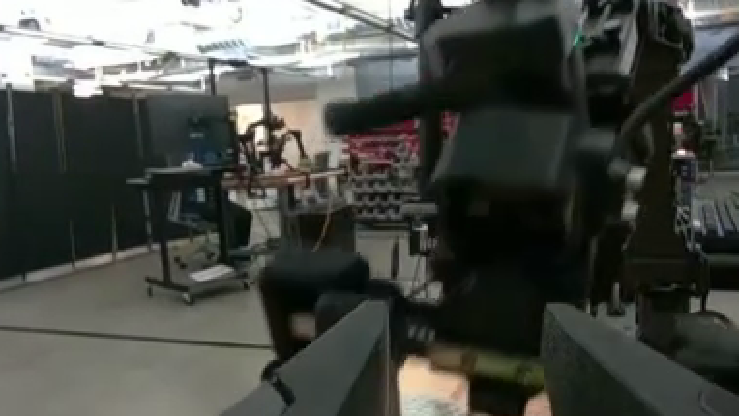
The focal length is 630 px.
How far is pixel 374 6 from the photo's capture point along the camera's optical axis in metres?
4.97

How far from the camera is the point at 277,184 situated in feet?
13.56

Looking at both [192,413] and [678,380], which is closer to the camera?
[678,380]

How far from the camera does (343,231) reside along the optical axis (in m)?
4.06

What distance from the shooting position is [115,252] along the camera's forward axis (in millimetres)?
4800

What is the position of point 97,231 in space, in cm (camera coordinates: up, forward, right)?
(-17.0, 469.2, -197.6)

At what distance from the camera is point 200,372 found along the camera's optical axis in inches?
108.65

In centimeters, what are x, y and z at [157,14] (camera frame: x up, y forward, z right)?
(153.8, 510.9, -167.6)

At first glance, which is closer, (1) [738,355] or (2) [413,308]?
(1) [738,355]

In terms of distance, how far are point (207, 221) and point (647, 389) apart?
4366mm

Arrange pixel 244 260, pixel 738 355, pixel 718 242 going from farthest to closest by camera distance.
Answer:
pixel 244 260, pixel 718 242, pixel 738 355

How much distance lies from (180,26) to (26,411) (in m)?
3.48

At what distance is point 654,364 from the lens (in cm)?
7.6

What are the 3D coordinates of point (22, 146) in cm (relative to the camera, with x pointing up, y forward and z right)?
(41.5, 434.4, -232.3)

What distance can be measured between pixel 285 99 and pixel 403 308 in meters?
5.07

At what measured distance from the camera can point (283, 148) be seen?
184.51 inches

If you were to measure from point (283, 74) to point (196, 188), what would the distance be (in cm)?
143.4

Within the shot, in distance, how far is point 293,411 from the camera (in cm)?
6.8

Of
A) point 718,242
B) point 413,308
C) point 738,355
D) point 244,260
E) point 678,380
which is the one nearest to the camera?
point 678,380

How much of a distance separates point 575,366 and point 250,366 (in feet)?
9.29

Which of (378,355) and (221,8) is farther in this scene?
(221,8)

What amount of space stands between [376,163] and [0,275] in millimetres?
2608

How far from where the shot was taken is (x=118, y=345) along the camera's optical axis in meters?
3.19
